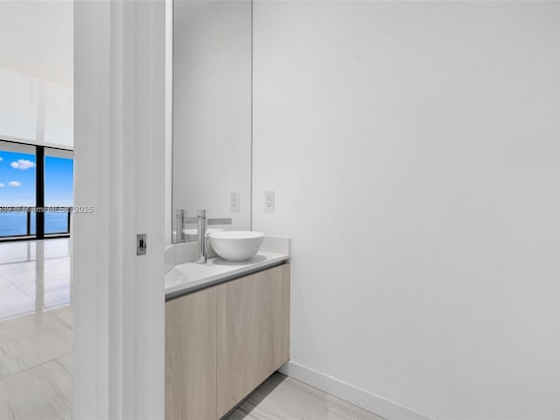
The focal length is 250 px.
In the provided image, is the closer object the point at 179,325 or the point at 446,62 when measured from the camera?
the point at 179,325

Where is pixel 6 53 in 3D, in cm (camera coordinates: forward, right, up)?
(233, -250, 143)

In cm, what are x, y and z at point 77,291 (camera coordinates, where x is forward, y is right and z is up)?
(70, -55, -22)

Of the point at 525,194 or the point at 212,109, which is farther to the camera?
the point at 212,109

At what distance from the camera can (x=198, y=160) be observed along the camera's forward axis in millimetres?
1456

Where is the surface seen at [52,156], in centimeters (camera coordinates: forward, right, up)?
(434, -387, 92)

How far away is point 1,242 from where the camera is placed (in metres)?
4.72

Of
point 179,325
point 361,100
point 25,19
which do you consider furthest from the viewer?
point 25,19

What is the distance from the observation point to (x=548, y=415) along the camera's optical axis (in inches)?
36.2

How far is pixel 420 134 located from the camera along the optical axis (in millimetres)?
1161

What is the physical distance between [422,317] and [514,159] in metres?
0.76

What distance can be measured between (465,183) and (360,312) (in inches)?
31.0

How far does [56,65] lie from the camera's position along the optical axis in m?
2.61

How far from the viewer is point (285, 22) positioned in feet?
5.20

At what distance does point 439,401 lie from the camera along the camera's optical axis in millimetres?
1120

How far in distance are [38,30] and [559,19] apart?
3369 mm

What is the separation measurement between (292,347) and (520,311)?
1.13m

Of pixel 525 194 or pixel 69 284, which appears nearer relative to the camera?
pixel 525 194

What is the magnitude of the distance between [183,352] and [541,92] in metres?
1.64

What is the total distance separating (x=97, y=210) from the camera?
2.18ft

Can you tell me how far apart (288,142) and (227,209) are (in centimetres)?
58

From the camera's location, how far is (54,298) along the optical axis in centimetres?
247

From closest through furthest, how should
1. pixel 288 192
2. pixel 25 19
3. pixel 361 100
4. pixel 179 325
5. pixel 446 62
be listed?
1. pixel 179 325
2. pixel 446 62
3. pixel 361 100
4. pixel 288 192
5. pixel 25 19
